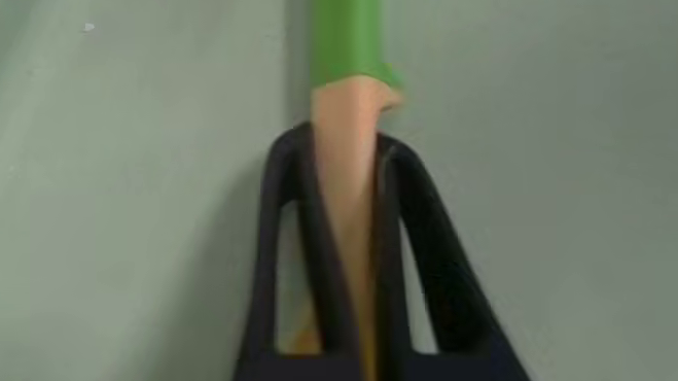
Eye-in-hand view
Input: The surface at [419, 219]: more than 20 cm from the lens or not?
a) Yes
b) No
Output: b
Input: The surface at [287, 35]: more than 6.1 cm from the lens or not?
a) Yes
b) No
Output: a
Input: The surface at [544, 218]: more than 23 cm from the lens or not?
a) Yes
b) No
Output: b
